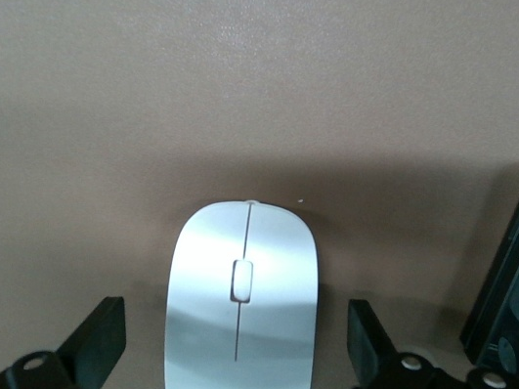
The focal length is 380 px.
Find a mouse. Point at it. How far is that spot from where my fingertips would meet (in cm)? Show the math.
Where the fingertips would meet: at (237, 307), depth: about 16.4 cm
Mouse: at (243, 289), depth: about 14.4 cm
Forward = object depth - fingertip depth = 14.4 - 16.4 = -2.0 cm
Right of the fingertips: about 0.4 cm
Down from the fingertips: about -1.5 cm
Distance = sqrt(forward^2 + right^2 + down^2) = sqrt((-2.0)^2 + 0.4^2 + (-1.5)^2) = 2.5 cm
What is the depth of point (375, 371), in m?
0.112
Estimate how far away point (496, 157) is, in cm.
14.5
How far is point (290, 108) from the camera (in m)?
0.150
